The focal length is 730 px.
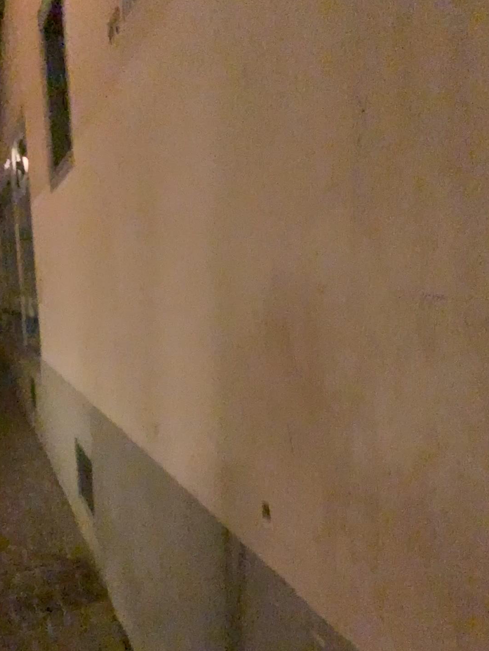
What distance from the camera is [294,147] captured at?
125cm

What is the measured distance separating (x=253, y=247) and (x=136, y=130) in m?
1.14

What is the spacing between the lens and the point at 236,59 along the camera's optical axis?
5.02ft

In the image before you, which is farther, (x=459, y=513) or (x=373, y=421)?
(x=373, y=421)

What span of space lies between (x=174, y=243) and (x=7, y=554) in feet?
8.90

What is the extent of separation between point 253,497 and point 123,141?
1.57 meters

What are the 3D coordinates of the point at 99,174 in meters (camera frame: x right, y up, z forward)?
(-0.63, 0.65, 3.19)

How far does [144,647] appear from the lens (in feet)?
9.11

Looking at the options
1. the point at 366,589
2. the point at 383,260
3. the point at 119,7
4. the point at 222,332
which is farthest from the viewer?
the point at 119,7

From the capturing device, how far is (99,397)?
139 inches

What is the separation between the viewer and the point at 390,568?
1011mm

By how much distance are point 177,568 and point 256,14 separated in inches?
61.4

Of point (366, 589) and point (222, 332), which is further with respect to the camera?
point (222, 332)

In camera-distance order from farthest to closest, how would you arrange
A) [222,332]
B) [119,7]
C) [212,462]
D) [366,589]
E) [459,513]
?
[119,7], [212,462], [222,332], [366,589], [459,513]

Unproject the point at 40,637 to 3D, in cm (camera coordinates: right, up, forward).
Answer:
(-86, -132, 304)

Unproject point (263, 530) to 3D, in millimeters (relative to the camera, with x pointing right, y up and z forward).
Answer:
(40, -424, 1496)

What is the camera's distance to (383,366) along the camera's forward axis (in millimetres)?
1009

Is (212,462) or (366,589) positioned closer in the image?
(366,589)

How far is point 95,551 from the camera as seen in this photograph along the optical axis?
155 inches

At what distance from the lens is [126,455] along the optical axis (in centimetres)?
280

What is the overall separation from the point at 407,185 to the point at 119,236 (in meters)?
1.97

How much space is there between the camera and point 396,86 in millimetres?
951

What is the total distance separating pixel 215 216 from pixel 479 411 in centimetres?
100
